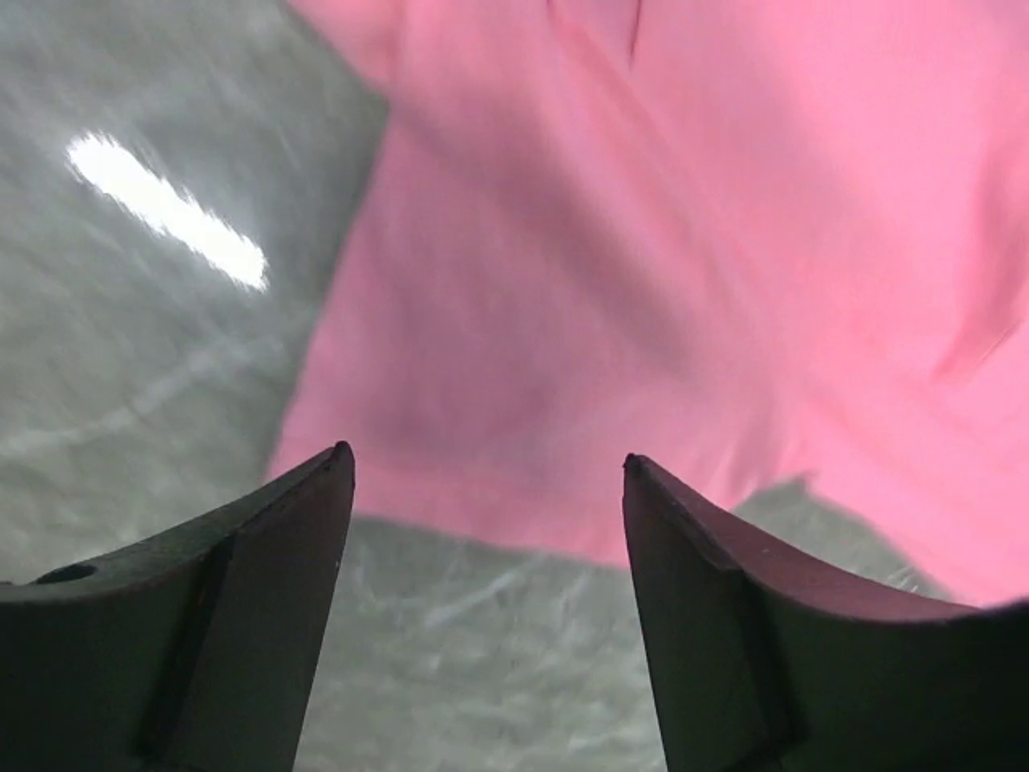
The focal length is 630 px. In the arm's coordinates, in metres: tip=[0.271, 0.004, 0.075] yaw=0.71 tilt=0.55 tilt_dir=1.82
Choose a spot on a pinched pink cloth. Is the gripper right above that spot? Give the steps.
Pinched pink cloth: at (709, 237)
Where the gripper would land: (444, 369)
Gap right in the image ≈ 0.087 m
Gap up in the image ≈ 0.041 m
Image right, in the arm's axes = (cos(yaw), sin(yaw)) = (cos(0.71), sin(0.71)) = (0.758, 0.652)
Image up, in the arm's axes = (-sin(yaw), cos(yaw)) = (-0.652, 0.758)
Move = gap right × image right + gap up × image up = 0.087 × (0.758, 0.652) + 0.041 × (-0.652, 0.758) = (0.039, 0.088) m
Goal = tip + move = (0.271, 0.004) + (0.039, 0.088) = (0.310, 0.092) m
Length of the move = √(0.039² + 0.088²) = 0.096 m
Lined up (within 0.02 m)? 0.096 ≥ 0.02, so no
